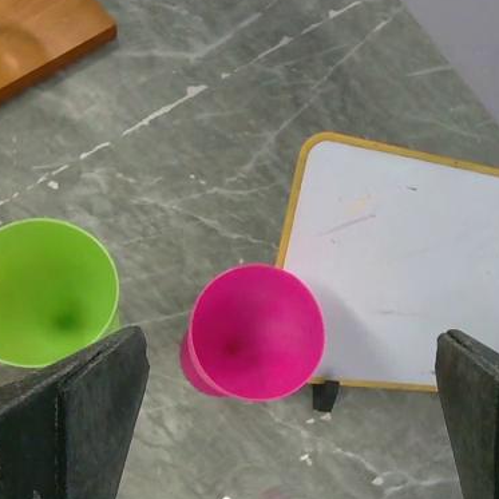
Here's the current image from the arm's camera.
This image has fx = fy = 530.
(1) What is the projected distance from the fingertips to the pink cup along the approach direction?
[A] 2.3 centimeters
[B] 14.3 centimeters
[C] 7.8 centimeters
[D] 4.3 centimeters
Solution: [B]
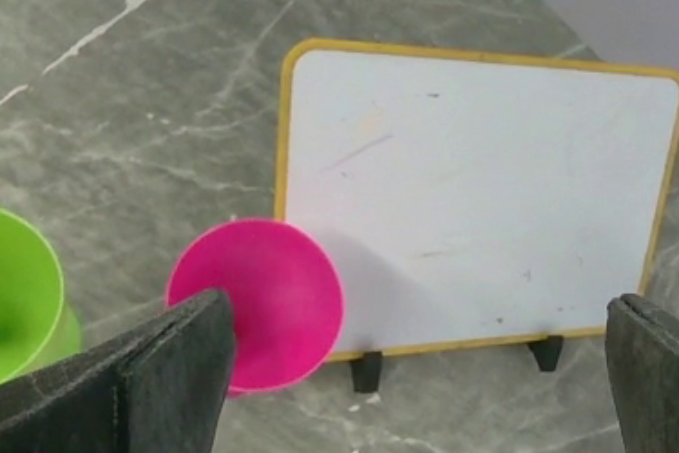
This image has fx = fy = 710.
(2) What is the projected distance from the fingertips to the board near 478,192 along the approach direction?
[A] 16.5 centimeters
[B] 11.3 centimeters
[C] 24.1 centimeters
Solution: [C]
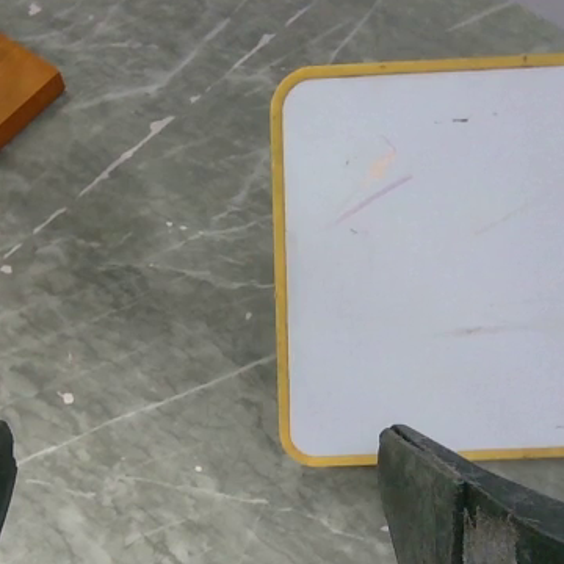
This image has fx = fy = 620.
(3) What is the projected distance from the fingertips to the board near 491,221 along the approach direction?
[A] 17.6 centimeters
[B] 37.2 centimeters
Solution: [A]
